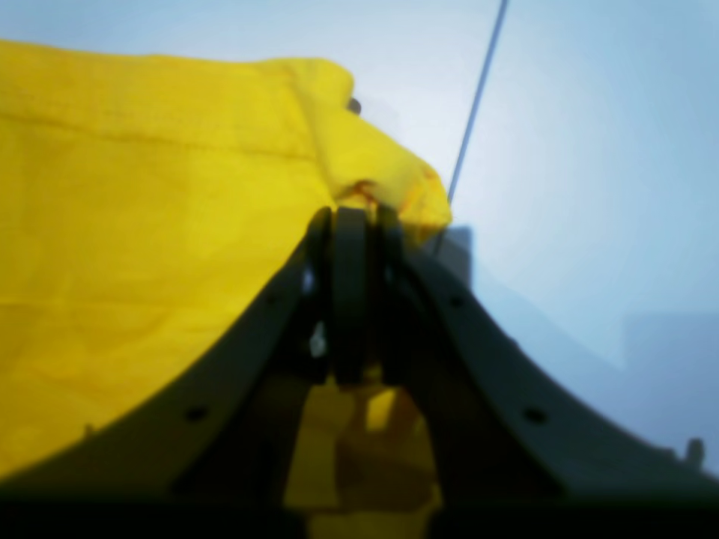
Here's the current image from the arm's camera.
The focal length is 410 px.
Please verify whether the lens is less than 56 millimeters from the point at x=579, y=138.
no

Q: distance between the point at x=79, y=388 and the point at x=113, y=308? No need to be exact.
approximately 28 millimeters

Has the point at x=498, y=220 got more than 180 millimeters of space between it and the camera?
no

